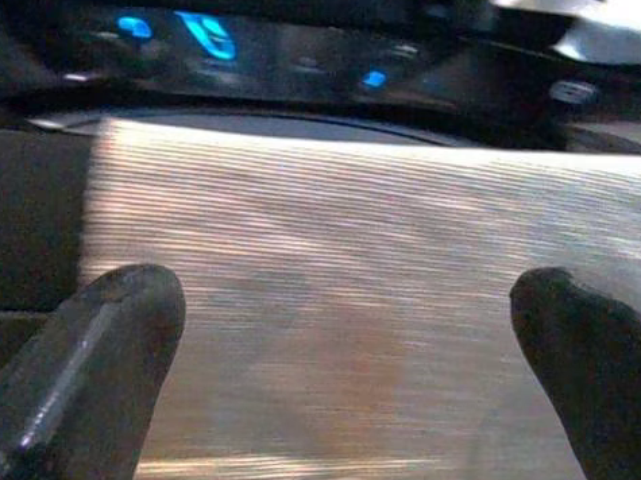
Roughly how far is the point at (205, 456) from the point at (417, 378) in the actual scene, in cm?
Roughly 7.9 cm
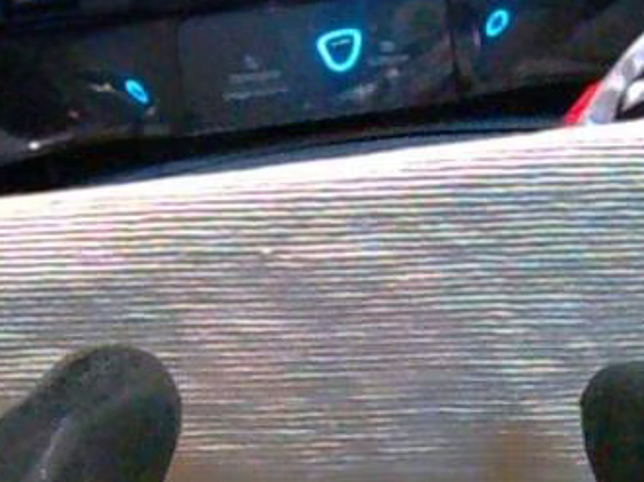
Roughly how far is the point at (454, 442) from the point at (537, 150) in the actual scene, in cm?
Roughly 5.9 cm
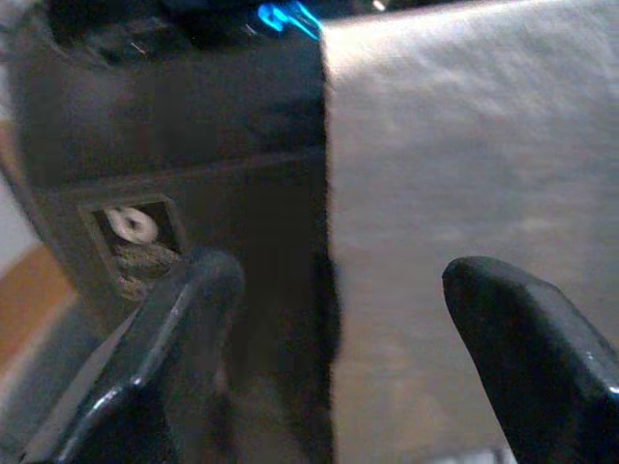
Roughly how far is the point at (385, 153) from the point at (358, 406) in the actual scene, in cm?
Roughly 19.4 cm
